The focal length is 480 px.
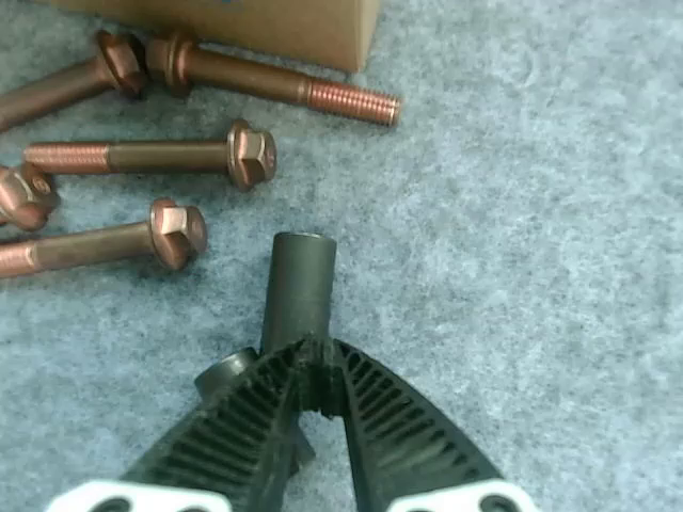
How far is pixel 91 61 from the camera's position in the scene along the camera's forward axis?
0.466ft

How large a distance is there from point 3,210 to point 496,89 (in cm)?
14.5

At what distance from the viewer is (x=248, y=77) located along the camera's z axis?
14.1 cm

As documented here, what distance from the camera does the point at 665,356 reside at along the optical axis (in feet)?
0.441

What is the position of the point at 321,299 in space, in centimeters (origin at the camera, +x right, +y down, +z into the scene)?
(-0.9, 1.2, 12.9)

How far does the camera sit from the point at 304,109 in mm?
149

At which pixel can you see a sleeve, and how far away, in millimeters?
(300, 286), 126 millimeters

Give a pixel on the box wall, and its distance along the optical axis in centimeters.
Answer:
[268, 26], 13.3 centimeters

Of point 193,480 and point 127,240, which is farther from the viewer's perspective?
point 127,240

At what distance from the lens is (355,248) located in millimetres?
141

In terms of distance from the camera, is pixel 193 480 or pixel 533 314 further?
pixel 533 314

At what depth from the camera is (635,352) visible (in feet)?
0.442

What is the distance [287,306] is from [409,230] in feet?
0.139

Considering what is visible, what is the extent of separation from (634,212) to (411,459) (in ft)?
0.340

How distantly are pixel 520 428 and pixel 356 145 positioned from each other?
0.306ft

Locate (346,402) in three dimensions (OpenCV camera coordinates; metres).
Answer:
(-0.002, 0.032, 0.104)

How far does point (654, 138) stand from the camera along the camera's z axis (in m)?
0.144

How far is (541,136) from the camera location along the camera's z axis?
14.5 centimetres
